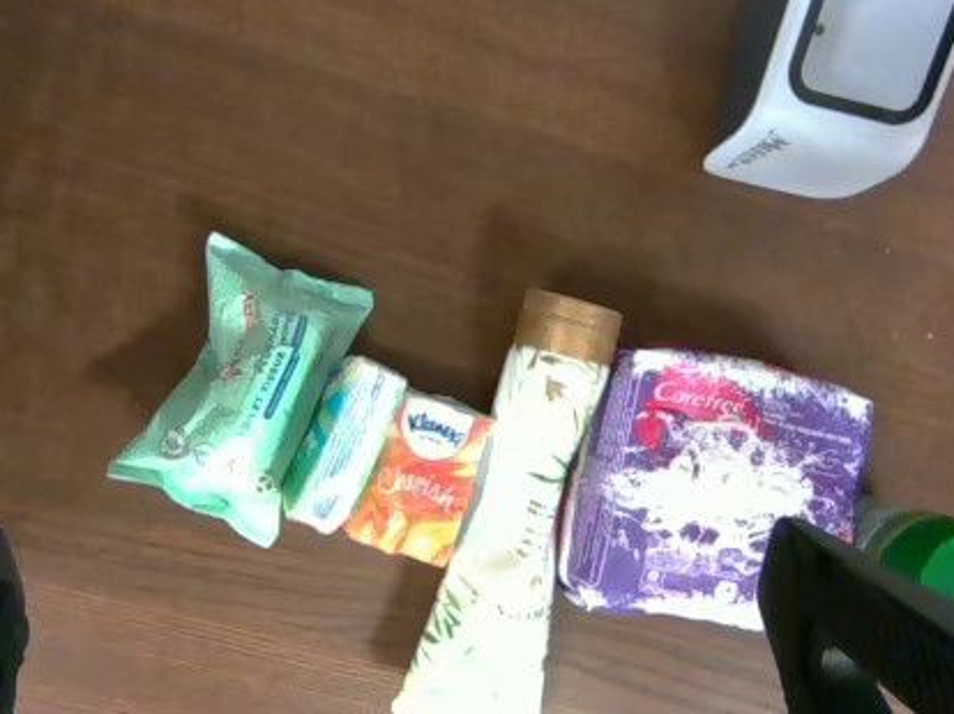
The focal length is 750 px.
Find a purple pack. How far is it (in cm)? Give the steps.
Pixel: (724, 447)
Edges: (578, 469), (851, 515)
Size in pixels = sqrt((851 - 578)**2 + (515 - 469)**2) = 277 px
Real size ~ 12.9 cm
Depth = focal length * real size / size in pixels = 750 * 12.9 / 277 = 34.9 cm
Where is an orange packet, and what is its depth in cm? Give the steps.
Pixel: (418, 496)
Edges: (393, 552), (451, 401)
Size in pixels = sqrt((451 - 393)**2 + (552 - 401)**2) = 162 px
Real size ~ 7.4 cm
Depth = focal length * real size / size in pixels = 750 * 7.4 / 162 = 34.3 cm
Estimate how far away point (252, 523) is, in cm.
33.4
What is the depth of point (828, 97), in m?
0.35
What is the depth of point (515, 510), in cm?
34.2
